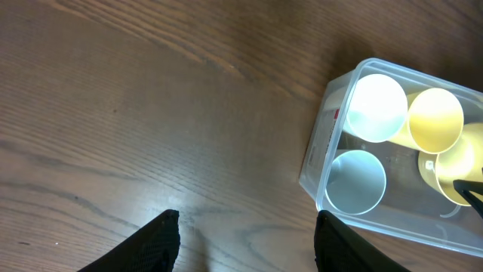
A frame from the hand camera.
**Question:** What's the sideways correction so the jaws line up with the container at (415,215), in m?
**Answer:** Right: 0.280 m

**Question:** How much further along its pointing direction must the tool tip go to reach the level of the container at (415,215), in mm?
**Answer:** 228 mm

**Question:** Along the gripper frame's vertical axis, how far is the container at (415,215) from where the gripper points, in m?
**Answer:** Down: 0.217 m

